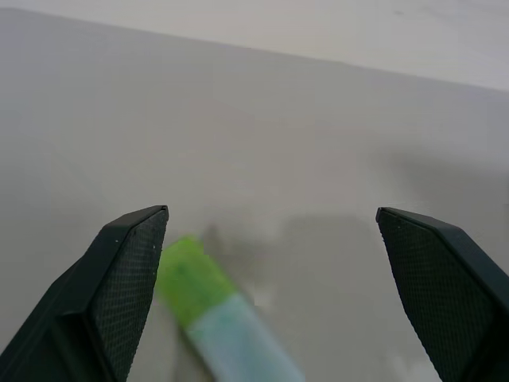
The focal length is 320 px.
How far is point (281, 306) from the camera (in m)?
0.135
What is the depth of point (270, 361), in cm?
11.8
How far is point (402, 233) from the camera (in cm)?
8.8
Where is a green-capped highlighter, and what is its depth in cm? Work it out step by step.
Position in the image: (239, 350)
Opposite edges: (194, 345), (249, 304)
Size in the image = sqrt((249 - 194)^2 + (345 - 304)^2) = 69 px
Physical size: about 2.7 cm
Distance = focal length * physical size / size in the image = 320 * 2.7 / 69 = 12.5 cm
